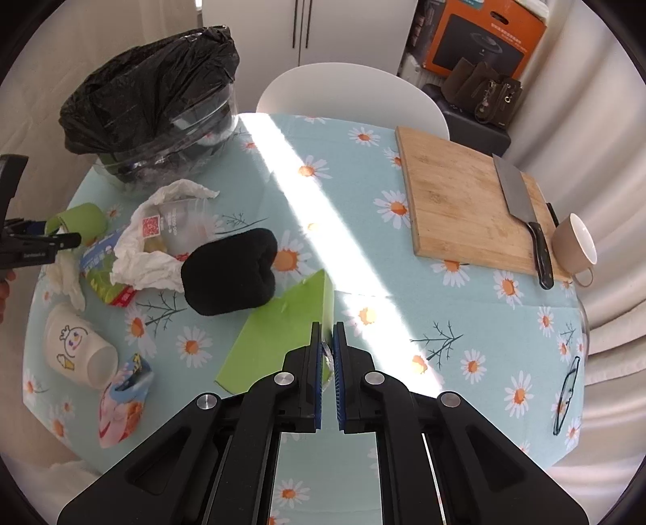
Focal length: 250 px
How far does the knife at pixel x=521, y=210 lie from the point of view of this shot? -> 31.1 centimeters
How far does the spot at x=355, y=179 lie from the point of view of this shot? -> 31.8 centimeters
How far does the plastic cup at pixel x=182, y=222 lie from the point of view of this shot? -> 20.8 centimeters
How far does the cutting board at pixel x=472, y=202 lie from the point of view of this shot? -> 30.7 centimeters
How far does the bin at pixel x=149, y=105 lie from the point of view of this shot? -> 14.8 centimeters
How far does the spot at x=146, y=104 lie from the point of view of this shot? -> 14.5 centimeters
